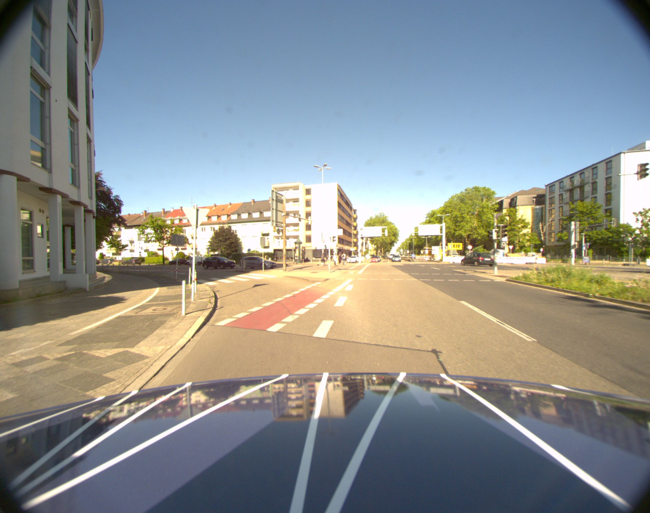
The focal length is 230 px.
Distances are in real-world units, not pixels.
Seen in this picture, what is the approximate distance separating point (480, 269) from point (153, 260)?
6703 centimetres

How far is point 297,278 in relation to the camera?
14382 millimetres

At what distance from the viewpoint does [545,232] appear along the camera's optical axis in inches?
2206

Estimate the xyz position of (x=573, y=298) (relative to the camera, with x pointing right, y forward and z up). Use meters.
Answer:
(7.95, 7.33, -1.27)

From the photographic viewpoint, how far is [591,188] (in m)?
43.6

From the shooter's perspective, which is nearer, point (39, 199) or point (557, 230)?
point (39, 199)

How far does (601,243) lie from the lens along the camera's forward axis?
38975 millimetres

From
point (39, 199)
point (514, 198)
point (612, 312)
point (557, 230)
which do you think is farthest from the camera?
point (514, 198)

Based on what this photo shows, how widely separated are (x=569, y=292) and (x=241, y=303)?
11.4m

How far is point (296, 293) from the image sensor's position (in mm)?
9681

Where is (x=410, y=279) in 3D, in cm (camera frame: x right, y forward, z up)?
(537, 1451, -128)

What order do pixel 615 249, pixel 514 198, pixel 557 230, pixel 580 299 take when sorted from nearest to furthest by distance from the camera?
pixel 580 299 → pixel 615 249 → pixel 557 230 → pixel 514 198

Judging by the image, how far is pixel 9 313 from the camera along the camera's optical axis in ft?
21.0

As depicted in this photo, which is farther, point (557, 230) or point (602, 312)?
point (557, 230)

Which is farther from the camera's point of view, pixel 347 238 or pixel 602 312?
pixel 347 238

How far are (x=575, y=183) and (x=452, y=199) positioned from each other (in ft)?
83.8

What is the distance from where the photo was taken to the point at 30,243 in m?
9.87

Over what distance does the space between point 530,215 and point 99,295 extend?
80539mm

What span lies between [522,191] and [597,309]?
262 feet

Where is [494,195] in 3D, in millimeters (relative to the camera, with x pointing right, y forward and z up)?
(46505, 63034, 17518)

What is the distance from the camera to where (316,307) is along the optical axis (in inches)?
283

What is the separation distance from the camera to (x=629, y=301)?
6007 mm

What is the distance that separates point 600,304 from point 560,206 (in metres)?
65.0
